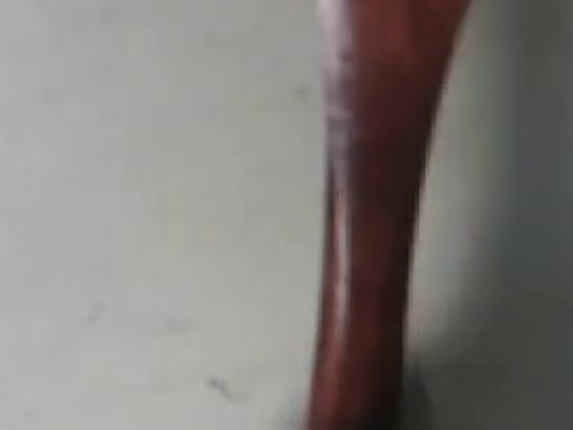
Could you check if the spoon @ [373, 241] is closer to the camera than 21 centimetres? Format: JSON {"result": true}
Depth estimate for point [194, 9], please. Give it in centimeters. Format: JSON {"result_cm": 9.9}
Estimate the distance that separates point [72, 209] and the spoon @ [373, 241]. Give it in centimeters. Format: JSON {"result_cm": 3.6}
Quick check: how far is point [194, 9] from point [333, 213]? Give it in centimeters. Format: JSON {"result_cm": 2.3}
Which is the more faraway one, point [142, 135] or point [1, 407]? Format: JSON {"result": "point [1, 407]"}
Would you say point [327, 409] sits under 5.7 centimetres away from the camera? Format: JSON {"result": false}
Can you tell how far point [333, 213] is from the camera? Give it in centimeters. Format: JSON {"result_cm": 9.6}
